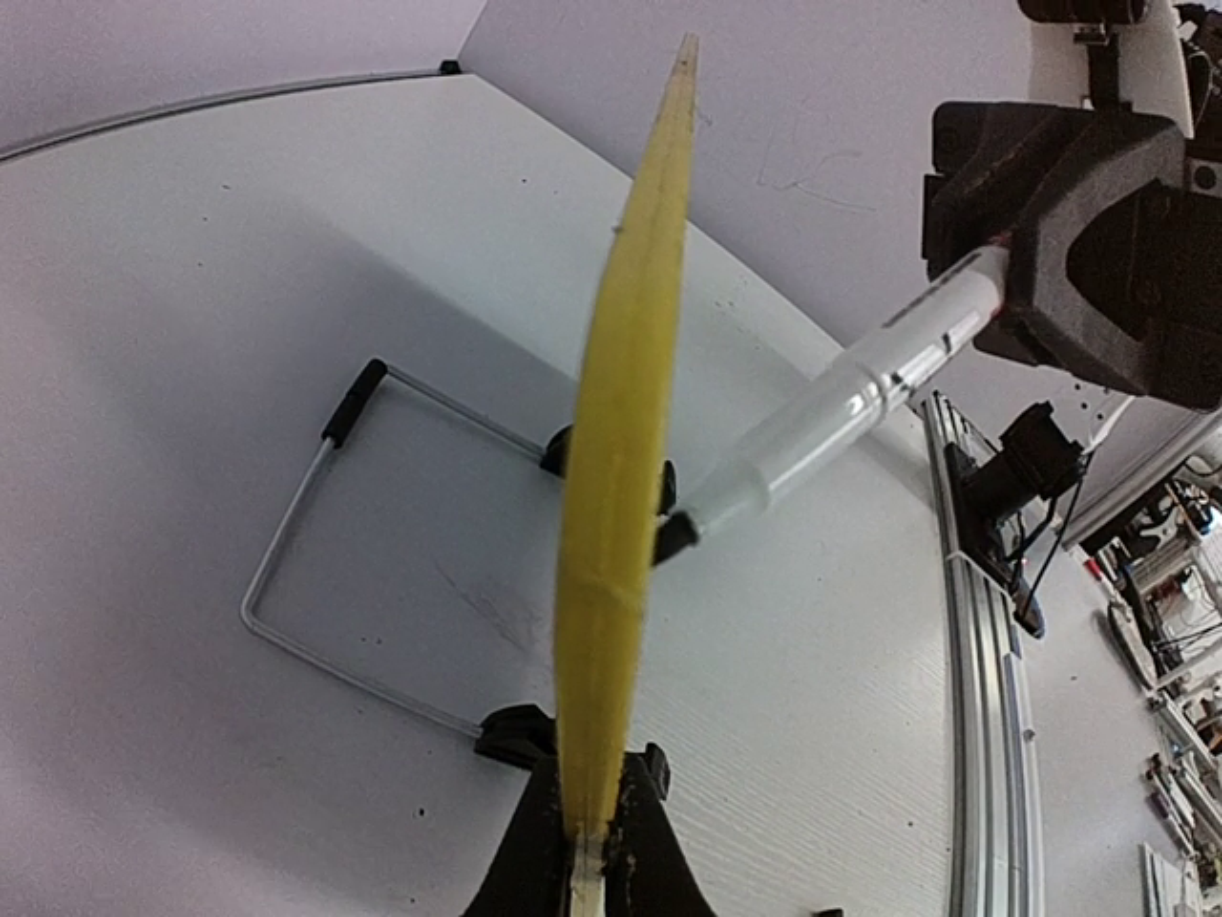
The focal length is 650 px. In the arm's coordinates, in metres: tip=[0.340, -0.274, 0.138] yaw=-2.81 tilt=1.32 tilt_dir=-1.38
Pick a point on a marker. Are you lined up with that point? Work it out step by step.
Marker: pixel (871, 381)
Spot straight below the gripper: (393, 876)
Error right in the image ≈ 0.000 m
Error up in the image ≈ 0.024 m
Image right, in the arm's axes = (cos(yaw), sin(yaw)) = (cos(-2.81), sin(-2.81)) = (-0.946, -0.326)
Image up, in the arm's axes = (-sin(yaw), cos(yaw)) = (0.326, -0.946)
Move = error right × image right + error up × image up = 0.000 × (-0.946, -0.326) + 0.024 × (0.326, -0.946) = (0.008, -0.023) m
New position = tip + move = (0.340, -0.274) + (0.008, -0.023) = (0.348, -0.297) m
Distance to move = √(0.008² + (-0.023)²) = 0.024 m
Lined up (within 0.02 m)? 0.024 ≥ 0.02, so no
